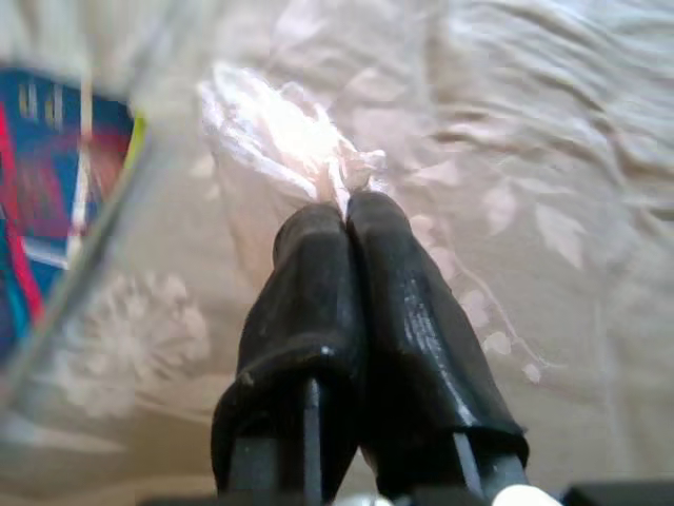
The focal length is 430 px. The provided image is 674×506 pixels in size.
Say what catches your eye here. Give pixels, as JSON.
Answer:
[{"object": "clear plastic bag", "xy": [275, 131]}]

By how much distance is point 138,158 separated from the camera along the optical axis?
0.639 ft

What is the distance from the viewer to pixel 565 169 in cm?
27.1

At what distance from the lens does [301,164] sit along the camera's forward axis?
136mm

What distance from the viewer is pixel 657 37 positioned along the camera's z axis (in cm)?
34.3

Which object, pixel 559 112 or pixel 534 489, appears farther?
pixel 559 112

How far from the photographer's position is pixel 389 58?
10.36 inches

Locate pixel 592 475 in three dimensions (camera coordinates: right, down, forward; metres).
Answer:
(0.126, 0.109, 0.208)

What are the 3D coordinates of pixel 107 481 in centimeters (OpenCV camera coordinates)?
(-8.5, 8.6, 16.1)

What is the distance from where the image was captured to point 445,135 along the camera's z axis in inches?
10.07

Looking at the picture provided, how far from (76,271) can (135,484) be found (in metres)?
0.084

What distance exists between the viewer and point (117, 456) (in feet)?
0.529

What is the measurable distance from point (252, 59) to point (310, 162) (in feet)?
0.433

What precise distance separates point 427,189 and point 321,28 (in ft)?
0.384

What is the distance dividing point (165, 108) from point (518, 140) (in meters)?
0.209

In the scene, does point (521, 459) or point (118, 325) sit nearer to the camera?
point (521, 459)

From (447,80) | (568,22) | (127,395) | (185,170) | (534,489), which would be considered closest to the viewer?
(534,489)

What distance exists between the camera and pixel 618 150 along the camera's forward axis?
290 millimetres
